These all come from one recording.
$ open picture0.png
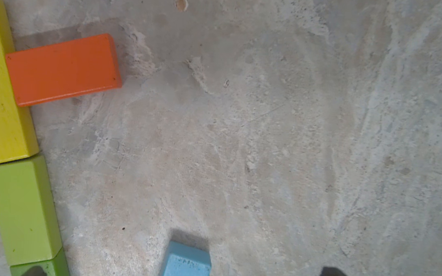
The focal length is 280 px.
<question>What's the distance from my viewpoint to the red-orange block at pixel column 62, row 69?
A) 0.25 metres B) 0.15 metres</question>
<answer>B)</answer>
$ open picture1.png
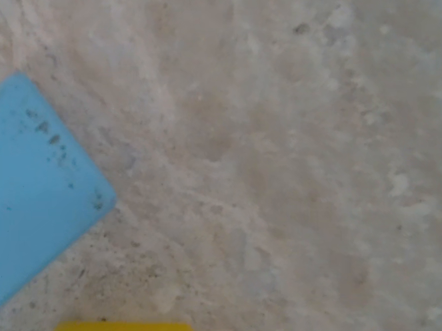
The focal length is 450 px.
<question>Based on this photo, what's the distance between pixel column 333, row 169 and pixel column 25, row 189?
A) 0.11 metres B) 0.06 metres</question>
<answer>B)</answer>
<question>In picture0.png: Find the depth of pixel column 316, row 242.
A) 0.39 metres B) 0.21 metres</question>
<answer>B)</answer>
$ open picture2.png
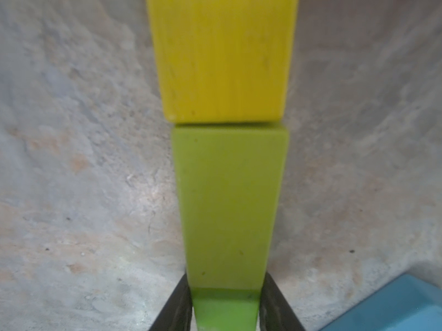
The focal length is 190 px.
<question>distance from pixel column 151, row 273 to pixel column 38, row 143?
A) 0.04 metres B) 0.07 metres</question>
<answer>B)</answer>
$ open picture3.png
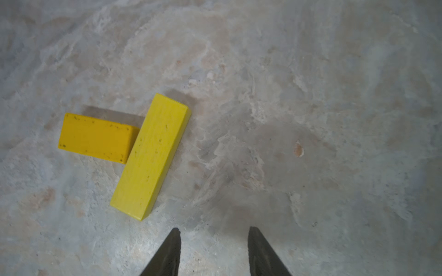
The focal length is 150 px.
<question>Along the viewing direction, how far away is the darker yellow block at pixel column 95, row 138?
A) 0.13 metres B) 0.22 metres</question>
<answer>A)</answer>
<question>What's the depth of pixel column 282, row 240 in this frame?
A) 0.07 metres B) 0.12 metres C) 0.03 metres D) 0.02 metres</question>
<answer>B)</answer>
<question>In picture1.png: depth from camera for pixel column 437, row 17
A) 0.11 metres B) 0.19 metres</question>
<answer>A)</answer>
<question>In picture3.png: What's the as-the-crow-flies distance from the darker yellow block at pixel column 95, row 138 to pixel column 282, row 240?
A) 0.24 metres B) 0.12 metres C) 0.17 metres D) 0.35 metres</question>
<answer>C)</answer>
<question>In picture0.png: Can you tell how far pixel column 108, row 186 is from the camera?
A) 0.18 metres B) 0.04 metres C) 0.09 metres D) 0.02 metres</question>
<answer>A)</answer>
